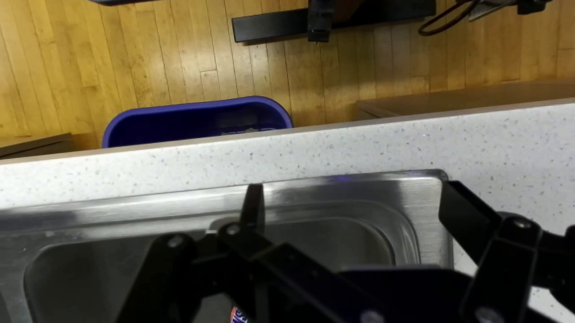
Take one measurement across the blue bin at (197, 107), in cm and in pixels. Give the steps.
True size: about 36.0 cm
Opposite edges: (105, 130), (286, 110)
Size in the image = sqrt((286 - 105)^2 + (130 - 110)^2) = 182 px
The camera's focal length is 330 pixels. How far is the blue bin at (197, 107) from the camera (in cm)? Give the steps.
Depth = focal length * true size / size in the image = 330 * 36.0 / 182 = 65.3 cm
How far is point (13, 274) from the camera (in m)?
0.31
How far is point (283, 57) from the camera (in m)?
1.09
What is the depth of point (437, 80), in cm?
109.0
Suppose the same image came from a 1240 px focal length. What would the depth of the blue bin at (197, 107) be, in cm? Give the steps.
Depth = focal length * true size / size in the image = 1240 * 36.0 / 182 = 245.3 cm
